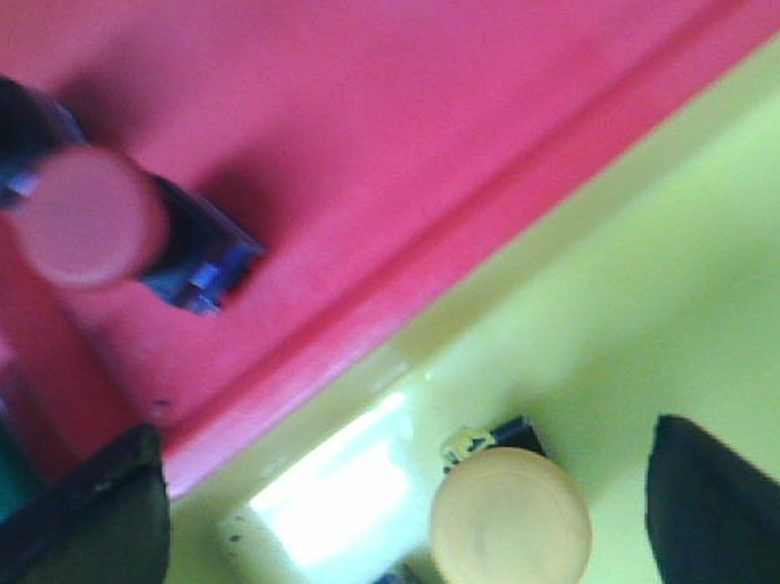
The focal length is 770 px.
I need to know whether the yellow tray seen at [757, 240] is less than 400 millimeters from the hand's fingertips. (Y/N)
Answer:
Y
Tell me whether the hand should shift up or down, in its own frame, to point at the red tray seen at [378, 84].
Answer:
up
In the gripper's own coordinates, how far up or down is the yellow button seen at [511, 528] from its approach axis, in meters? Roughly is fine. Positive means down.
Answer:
0.05
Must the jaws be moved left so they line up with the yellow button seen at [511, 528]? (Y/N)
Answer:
N
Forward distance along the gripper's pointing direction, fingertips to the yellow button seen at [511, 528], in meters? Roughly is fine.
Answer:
0.05
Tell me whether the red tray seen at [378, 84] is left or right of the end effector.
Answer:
left
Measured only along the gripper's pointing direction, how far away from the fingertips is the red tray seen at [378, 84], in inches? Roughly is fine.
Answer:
7
